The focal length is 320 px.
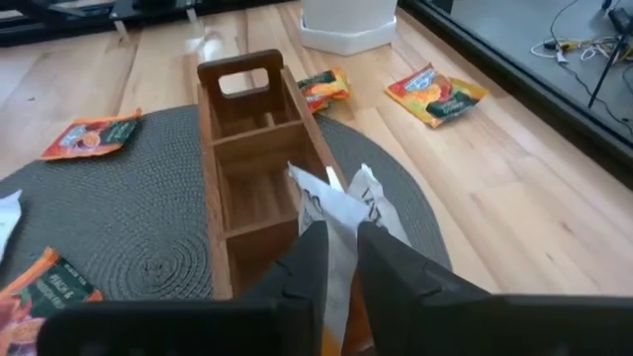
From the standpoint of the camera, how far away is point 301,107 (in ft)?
0.764

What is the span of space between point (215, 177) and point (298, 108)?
8.1 cm

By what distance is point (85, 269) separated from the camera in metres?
0.209

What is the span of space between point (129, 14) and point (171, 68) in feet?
0.543

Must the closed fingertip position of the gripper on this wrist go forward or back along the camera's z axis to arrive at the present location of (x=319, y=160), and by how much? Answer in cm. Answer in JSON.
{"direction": "forward", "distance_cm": 8.9}

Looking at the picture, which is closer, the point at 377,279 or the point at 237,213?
the point at 377,279

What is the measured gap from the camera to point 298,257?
7.6cm

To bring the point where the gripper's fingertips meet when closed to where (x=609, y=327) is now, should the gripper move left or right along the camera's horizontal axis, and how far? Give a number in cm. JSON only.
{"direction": "right", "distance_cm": 2.3}

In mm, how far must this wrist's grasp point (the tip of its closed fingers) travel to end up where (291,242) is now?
76

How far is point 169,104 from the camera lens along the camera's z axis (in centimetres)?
34.0

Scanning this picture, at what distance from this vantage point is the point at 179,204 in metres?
0.242

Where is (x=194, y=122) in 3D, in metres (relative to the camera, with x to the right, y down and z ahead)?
(-0.116, -0.056, 0.312)

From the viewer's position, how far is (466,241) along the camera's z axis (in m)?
0.207

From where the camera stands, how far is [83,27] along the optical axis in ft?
1.590

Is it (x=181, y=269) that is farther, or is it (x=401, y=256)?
(x=181, y=269)

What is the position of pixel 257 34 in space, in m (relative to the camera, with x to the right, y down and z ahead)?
(-0.079, -0.205, 0.448)

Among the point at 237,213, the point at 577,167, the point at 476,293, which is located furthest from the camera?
the point at 577,167

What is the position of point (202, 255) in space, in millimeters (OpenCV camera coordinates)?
(-73, 50, 211)

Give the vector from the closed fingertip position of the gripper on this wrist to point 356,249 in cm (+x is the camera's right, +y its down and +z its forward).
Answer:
(0.5, 0.7, 0.7)

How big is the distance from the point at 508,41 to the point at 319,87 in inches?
93.54

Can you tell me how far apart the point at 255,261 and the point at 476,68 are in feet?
1.042

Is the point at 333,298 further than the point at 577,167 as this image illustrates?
No

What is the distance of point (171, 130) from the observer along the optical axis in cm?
30.6

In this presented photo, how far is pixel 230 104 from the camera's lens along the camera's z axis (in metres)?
0.280

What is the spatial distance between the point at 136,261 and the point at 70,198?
0.095 m

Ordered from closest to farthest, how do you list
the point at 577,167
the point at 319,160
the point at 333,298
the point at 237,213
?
the point at 333,298
the point at 319,160
the point at 237,213
the point at 577,167

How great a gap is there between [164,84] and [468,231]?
0.350m
